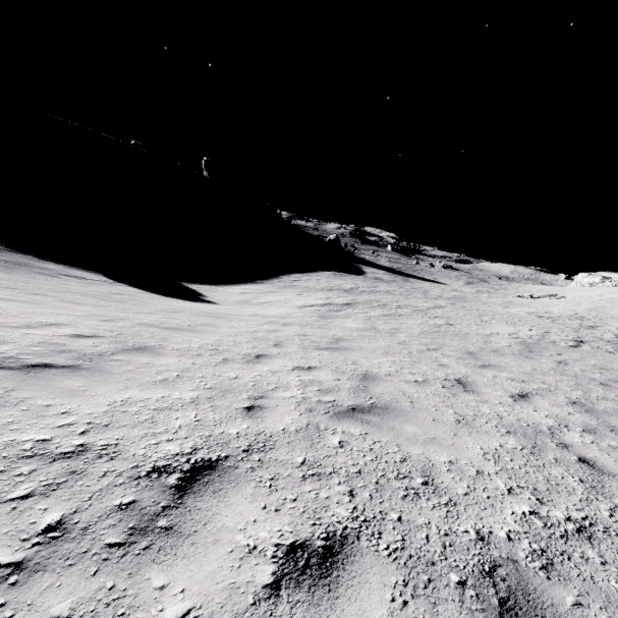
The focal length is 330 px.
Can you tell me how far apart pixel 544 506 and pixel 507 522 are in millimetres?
603

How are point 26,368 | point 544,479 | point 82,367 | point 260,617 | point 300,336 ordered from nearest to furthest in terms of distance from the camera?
point 260,617 < point 544,479 < point 26,368 < point 82,367 < point 300,336

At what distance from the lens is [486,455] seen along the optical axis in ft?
12.0

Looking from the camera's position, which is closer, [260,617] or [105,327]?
[260,617]

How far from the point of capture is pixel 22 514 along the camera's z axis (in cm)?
188

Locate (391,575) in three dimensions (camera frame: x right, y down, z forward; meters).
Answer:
(0.49, 1.58, 1.91)

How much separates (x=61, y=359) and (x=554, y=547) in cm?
579

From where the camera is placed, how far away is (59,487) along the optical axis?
2123 mm

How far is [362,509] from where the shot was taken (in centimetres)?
243

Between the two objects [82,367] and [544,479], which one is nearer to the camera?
[544,479]

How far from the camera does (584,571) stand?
7.27 feet

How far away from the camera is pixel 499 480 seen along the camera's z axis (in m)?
3.20

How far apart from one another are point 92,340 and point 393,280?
5108cm

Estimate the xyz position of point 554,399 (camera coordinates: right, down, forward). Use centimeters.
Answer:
(481, 179, 639)

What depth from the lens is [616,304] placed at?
31574mm

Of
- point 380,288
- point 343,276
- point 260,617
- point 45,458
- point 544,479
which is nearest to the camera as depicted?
point 260,617

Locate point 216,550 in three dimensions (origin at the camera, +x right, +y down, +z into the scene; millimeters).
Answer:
(-537, 1400, 1873)

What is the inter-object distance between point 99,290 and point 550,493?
16702mm

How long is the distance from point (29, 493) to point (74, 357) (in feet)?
10.5

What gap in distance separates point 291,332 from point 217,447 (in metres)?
7.75

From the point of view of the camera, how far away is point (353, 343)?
9665 millimetres

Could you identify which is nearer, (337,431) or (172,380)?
(337,431)

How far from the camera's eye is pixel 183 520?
2.04 m
